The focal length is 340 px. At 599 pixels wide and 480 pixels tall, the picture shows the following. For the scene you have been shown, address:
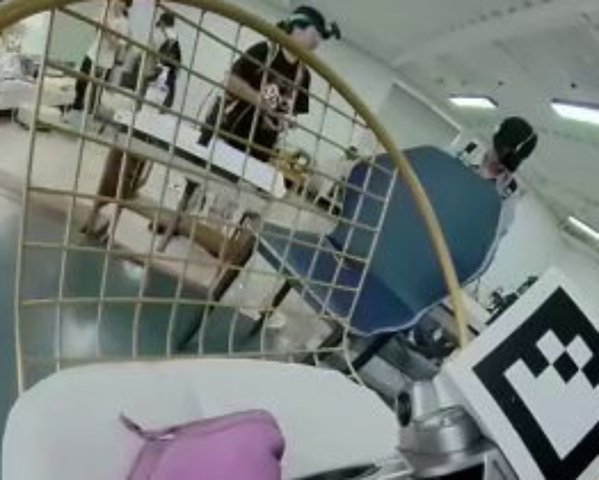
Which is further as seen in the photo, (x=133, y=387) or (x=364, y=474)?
(x=133, y=387)

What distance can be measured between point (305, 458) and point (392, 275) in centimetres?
78.4

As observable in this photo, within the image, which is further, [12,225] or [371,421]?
[12,225]

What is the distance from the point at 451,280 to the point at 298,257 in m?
0.425

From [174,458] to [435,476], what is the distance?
12.0cm

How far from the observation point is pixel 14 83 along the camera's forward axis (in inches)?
104.38

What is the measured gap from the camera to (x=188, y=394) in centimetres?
25.9

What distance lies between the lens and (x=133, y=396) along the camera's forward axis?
21.3 centimetres

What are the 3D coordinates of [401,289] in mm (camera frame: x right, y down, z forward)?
(277, 123, 1008)

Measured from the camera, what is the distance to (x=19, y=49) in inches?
115.19

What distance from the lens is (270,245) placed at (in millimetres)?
797

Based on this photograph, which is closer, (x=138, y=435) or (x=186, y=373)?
(x=138, y=435)

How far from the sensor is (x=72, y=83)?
3637 mm

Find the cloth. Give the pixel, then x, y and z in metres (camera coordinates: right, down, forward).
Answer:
[202,465], at (-0.040, 0.108, 0.141)

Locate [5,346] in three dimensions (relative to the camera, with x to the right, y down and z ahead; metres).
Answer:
(-0.677, 0.218, 0.587)

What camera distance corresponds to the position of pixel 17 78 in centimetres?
282.7

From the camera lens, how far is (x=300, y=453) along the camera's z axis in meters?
0.284

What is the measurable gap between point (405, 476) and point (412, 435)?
0.112 ft
